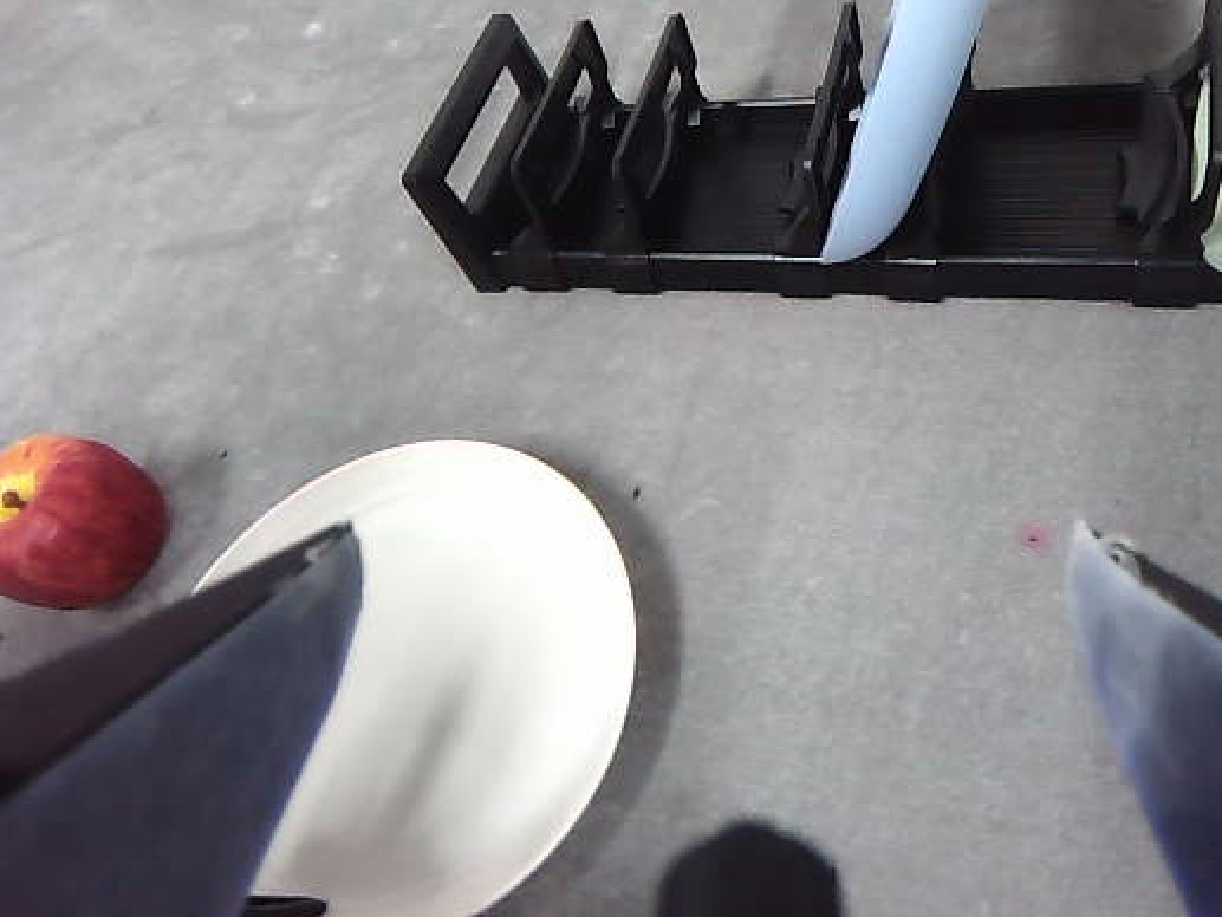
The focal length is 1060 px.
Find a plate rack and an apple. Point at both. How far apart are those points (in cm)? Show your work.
Plate rack: at (743, 211), depth ≈ 50.8 cm
Apple: at (60, 518), depth ≈ 43.2 cm
Offset in the image plane ≈ 30.7 cm
Depth offset = 50.8 - 43.2 = 7.6 cm
Total distance = √(offset in the image plane² + depth offset²) = √(30.7² + 7.6²) = 31.6 cm
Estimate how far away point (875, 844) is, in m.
0.339
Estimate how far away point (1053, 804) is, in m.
0.333
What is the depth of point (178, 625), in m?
0.098
